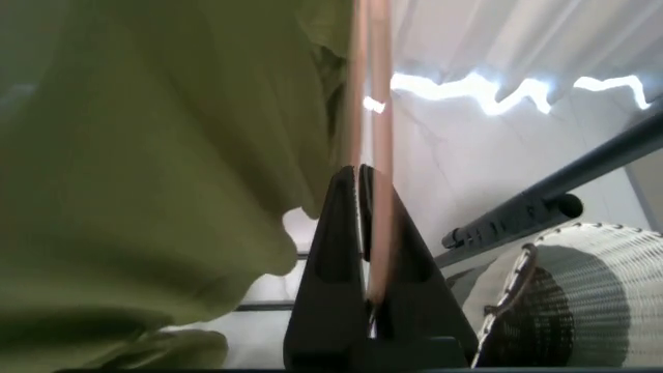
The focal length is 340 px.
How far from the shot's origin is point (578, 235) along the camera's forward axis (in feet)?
2.069

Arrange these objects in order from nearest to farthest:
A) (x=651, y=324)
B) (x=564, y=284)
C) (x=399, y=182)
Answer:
(x=651, y=324) → (x=564, y=284) → (x=399, y=182)

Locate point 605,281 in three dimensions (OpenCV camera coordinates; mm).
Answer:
(578, 195, 687)

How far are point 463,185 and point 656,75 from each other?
74.6 centimetres

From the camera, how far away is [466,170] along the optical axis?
3.563 ft

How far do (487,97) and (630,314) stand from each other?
785mm

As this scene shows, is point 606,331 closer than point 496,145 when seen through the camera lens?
Yes

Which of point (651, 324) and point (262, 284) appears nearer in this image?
point (651, 324)

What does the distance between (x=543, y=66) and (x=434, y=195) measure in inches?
21.91

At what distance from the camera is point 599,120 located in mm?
1175

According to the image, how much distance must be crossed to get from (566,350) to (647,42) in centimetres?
92.2

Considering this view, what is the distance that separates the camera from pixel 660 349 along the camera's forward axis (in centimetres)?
58.9

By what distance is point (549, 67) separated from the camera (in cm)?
107.6

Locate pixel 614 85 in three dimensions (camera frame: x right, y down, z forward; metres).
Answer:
(1.014, -0.365, 1.164)

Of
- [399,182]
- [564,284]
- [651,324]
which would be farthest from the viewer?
[399,182]

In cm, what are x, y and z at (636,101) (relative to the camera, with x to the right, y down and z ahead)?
(111.3, -31.5, 118.6)

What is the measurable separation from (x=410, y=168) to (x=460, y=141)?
20.7cm

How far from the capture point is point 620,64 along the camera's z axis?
1.064 meters

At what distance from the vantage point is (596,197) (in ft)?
3.578

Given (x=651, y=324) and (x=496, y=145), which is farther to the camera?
(x=496, y=145)

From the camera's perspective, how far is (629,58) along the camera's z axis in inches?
40.85

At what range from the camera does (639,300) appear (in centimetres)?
62.3

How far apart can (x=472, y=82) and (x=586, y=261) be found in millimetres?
694
